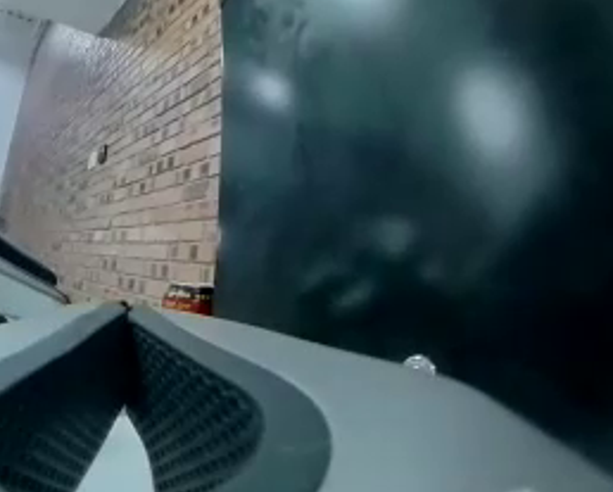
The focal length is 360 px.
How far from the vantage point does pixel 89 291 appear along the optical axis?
1.446m

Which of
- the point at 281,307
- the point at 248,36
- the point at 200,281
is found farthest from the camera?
the point at 200,281

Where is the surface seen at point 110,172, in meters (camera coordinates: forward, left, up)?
(1.431, 0.855, 0.300)

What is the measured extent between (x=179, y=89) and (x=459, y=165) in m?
1.159

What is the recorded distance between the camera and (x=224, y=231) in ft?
1.116

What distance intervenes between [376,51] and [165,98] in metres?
1.164

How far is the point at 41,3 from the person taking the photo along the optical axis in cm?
150.5

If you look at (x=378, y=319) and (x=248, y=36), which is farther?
(x=248, y=36)

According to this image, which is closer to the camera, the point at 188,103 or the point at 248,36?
the point at 248,36

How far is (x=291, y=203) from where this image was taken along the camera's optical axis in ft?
0.928

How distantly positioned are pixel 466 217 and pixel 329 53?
0.499 feet

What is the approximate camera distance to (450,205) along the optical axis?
204mm

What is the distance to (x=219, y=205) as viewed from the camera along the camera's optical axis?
35.0 centimetres

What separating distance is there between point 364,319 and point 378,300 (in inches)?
0.57

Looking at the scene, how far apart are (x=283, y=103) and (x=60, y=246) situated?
2.059m

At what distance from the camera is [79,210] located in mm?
1648

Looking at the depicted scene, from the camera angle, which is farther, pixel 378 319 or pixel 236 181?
pixel 236 181

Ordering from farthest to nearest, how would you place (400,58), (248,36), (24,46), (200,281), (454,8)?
(24,46) → (200,281) → (248,36) → (400,58) → (454,8)

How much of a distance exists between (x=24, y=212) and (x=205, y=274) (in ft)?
9.615

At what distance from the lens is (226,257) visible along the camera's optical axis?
1.100ft

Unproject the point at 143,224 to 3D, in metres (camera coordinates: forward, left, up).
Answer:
(1.188, 0.552, 0.055)

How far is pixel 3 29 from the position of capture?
10.693 feet

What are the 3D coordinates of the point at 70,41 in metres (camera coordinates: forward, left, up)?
(2.489, 2.120, 1.889)
